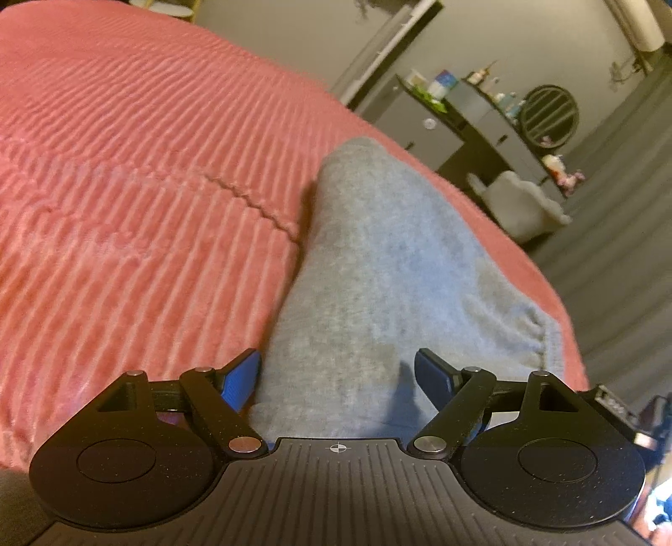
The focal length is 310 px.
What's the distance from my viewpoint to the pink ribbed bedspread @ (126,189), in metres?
Looks like 0.177 metres.
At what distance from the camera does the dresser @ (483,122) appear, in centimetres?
126.6 centimetres or so.
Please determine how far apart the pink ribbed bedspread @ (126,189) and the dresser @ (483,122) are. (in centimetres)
About 152.1 centimetres apart.
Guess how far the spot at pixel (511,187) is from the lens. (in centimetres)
It's about 129.3 centimetres away.
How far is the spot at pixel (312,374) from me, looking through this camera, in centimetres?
About 13.5 centimetres.
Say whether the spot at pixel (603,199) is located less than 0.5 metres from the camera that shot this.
Nope.
